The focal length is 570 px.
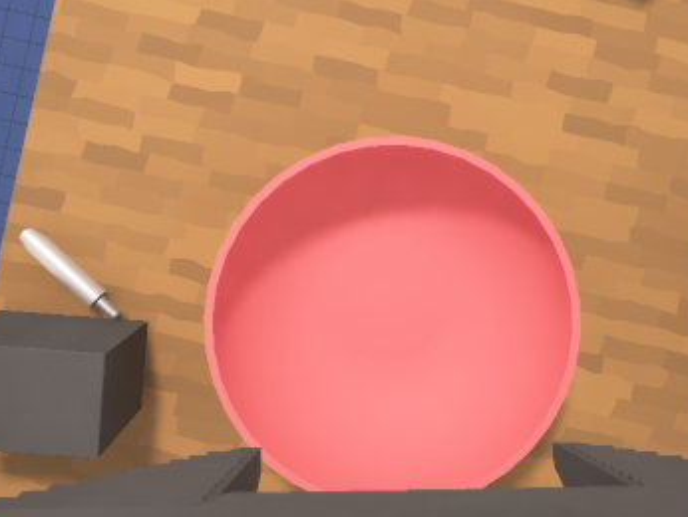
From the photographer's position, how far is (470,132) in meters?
0.241

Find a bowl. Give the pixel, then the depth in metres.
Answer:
(392, 319), 0.251 metres

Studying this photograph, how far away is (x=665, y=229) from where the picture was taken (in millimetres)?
247

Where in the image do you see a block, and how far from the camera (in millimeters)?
(32,384), 216 millimeters

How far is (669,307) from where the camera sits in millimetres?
253

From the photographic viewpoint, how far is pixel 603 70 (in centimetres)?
23.6

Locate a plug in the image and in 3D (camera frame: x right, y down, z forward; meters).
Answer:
(68,273), at (-0.114, 0.005, 0.244)

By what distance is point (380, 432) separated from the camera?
0.809 feet

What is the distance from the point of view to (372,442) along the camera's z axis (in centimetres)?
24.4

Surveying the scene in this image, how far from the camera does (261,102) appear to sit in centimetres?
24.0
